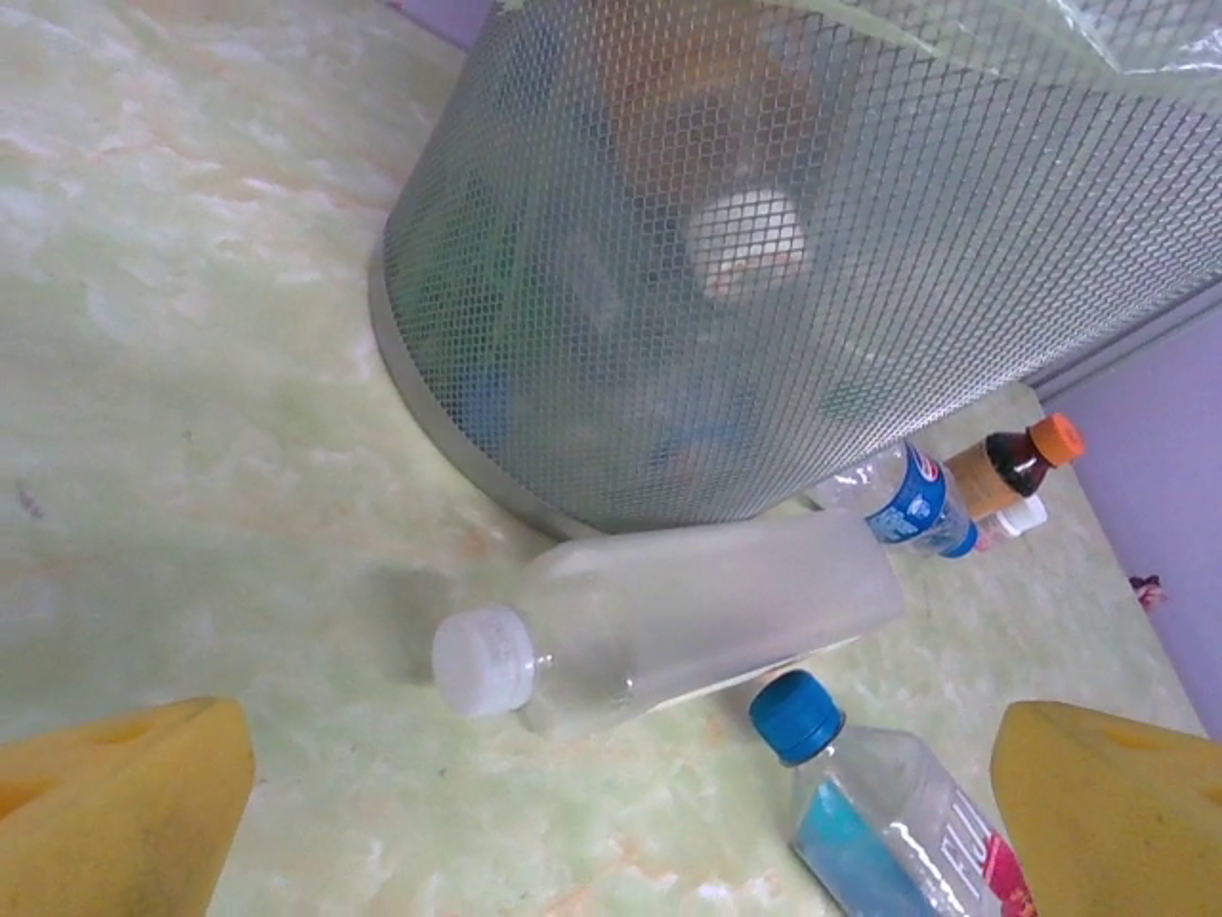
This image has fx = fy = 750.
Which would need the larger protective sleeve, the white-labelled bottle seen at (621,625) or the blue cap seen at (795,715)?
the white-labelled bottle

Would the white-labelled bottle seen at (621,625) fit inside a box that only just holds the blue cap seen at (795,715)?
no

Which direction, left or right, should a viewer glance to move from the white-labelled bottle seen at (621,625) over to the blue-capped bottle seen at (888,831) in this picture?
right

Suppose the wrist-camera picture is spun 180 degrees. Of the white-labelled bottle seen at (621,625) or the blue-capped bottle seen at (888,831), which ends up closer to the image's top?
the blue-capped bottle

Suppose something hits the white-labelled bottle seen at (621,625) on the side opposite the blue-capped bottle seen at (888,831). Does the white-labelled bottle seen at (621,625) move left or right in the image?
right

